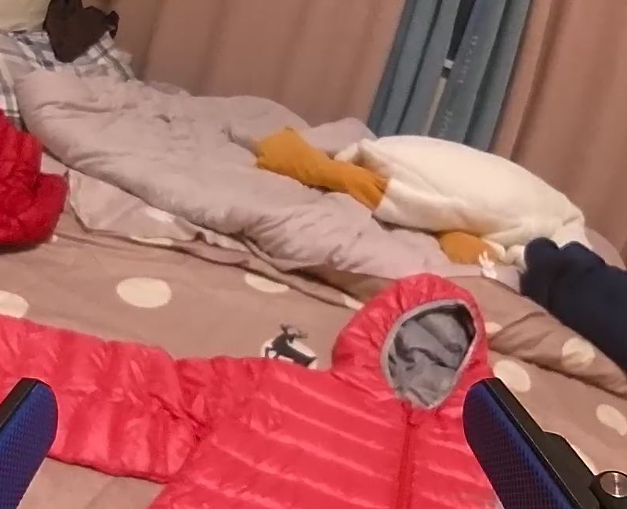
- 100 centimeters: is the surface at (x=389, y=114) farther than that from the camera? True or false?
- True
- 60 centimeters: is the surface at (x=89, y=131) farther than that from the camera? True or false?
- True
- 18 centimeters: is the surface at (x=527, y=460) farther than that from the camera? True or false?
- False
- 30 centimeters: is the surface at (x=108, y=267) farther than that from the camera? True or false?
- True
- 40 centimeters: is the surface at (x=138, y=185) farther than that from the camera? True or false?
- True
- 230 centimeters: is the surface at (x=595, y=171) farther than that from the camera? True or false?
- False
